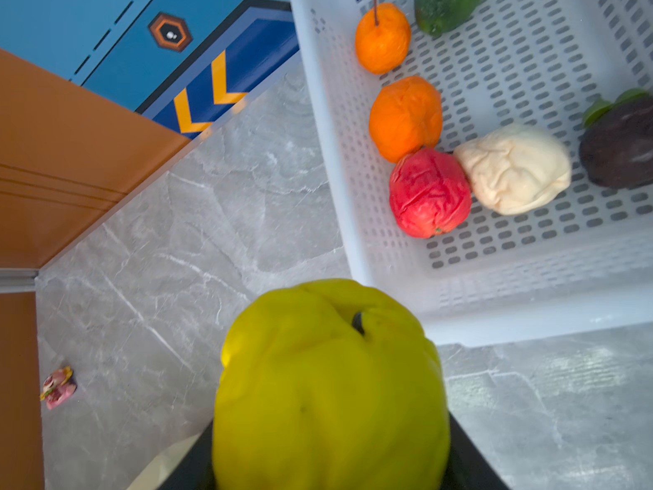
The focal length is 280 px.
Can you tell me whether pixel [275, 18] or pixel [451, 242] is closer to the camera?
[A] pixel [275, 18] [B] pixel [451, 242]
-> [B]
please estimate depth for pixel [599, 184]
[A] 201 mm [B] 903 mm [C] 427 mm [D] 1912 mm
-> [A]
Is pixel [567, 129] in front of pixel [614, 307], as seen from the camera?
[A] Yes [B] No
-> [B]
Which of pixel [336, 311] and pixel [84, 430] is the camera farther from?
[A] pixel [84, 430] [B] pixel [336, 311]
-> [A]
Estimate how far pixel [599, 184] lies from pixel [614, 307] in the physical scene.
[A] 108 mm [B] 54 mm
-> [A]
